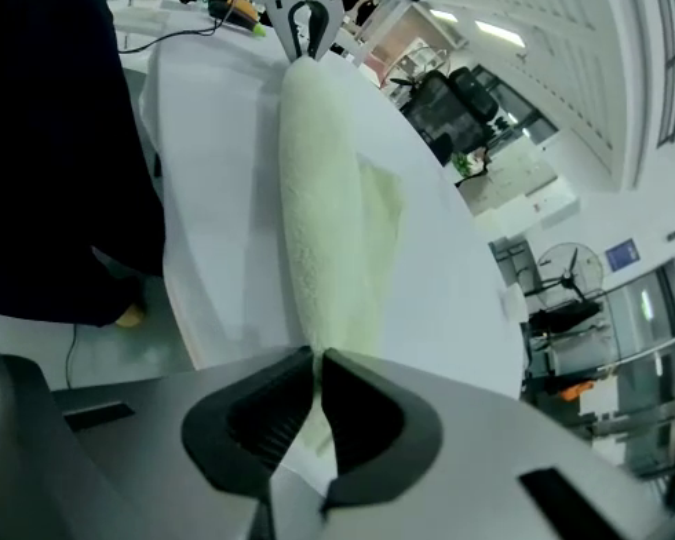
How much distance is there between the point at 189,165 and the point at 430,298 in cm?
28.8

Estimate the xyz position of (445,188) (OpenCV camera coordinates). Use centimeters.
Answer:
(28.2, -20.5, 48.3)

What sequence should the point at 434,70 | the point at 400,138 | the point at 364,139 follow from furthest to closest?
the point at 434,70, the point at 400,138, the point at 364,139

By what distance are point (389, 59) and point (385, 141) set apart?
594.8cm

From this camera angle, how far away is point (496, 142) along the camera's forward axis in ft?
10.252

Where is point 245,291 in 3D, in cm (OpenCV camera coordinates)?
(-6.0, 1.5, 12.9)

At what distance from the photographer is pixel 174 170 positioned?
4.67 inches

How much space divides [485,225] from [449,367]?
323.6 centimetres

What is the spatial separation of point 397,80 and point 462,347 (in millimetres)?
1889

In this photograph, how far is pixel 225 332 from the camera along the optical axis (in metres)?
0.114

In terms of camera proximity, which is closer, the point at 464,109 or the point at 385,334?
the point at 385,334

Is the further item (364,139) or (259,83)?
(364,139)

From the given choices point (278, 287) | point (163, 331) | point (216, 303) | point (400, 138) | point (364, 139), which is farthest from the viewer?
point (163, 331)

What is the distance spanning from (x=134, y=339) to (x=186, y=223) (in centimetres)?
74.4

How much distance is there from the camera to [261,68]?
224mm

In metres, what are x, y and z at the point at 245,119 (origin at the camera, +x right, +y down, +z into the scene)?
(-0.096, -0.161, 0.175)

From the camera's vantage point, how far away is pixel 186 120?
134mm

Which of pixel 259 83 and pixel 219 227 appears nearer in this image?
pixel 219 227

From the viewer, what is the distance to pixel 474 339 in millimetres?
295

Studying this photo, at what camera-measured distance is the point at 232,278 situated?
0.126 meters

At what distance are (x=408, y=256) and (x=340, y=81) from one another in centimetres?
46.1

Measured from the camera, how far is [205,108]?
0.488 ft

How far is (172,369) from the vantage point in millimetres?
553
